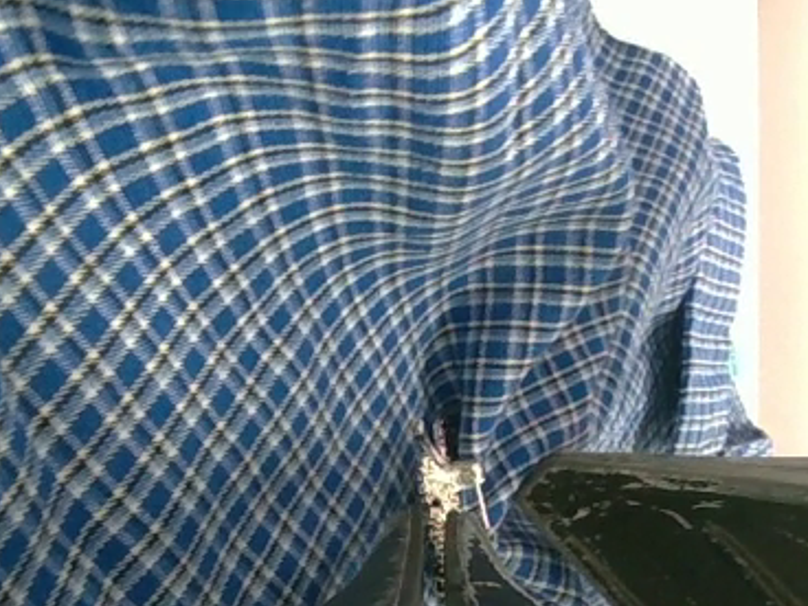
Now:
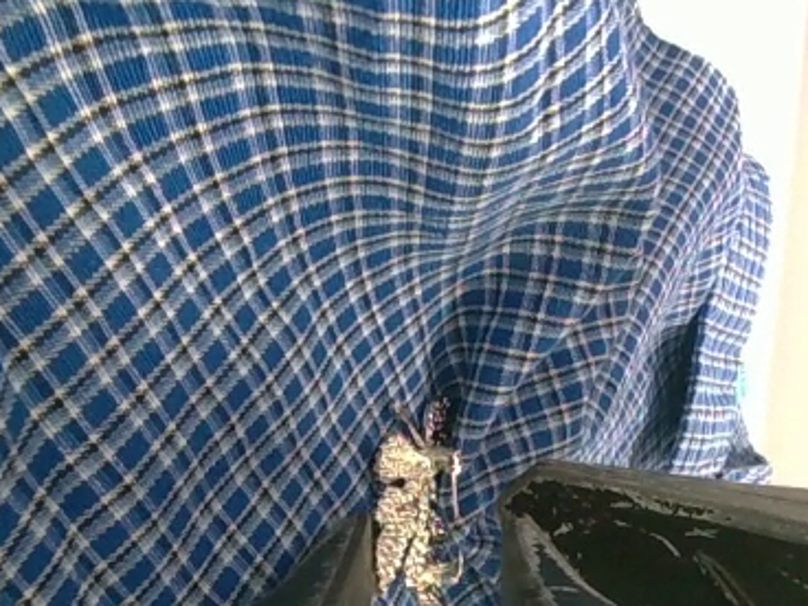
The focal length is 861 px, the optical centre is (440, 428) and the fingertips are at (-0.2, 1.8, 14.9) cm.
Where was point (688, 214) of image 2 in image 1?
[666, 206]
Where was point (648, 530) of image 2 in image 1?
[659, 506]
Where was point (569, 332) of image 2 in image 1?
[565, 335]
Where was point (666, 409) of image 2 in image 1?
[663, 395]
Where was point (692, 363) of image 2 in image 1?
[683, 347]
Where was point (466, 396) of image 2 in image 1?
[465, 411]
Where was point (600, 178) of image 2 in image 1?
[575, 189]
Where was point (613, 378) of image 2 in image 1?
[613, 374]
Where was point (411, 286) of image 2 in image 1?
[401, 305]
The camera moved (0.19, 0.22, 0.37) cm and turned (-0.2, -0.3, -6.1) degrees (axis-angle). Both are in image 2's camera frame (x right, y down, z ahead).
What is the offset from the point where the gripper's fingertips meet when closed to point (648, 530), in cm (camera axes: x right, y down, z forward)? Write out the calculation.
Same point in image 1: (659, 506)
Lens distortion: small
With the camera's turn undone = (659, 506) rotated by (0.2, 0.3, 6.1) degrees = (654, 526)
Disparity in x = 654 - 648 = 6 px, too small to triangulate
Depth by eye ≈ 15.6 cm
Right of the camera = (x - centre x) * depth / focal length = (648 - 440) * 15.6 / 861 = 3.8 cm
Down from the camera = (y - centre y) * depth / focal length = (530 - 428) * 15.6 / 861 = 1.8 cm
From the fingertips = (right, down, depth) - fingertips = (3.8, 1.8, 15.6) - (-0.2, 1.8, 14.9) = (4.0, 0.0, 0.7) cm
Would the fingertips close on that exact spot? maybe
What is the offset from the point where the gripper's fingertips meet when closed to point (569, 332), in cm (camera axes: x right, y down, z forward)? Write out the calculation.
Same point in image 1: (565, 335)
Lens distortion: small
With the camera's turn undone = (565, 335) rotated by (0.2, 0.3, 6.1) degrees = (579, 346)
Disparity in y = 346 - 332 = 14 px
Pixels from centre = 346 - 428 = -82 px
Depth = (focal length * move down - pixels from centre * move ahead) / disparity = (861 * 0.22 - (-82) * 0.37) / 14 = (189.42 - (-30.34)) / 14 = 219.76 / 14 = 15.7 cm
Right of the camera = (x - centre x) * depth / focal length = (569 - 440) * 15.7 / 861 = 2.4 cm
Down from the camera = (y - centre y) * depth / focal length = (332 - 428) * 15.7 / 861 = -1.8 cm
From the fingertips = (right, down, depth) - fingertips = (2.4, -1.8, 15.7) - (-0.2, 1.8, 14.9) = (2.6, -3.6, 0.8) cm
Would the fingertips close on that exact spot? no
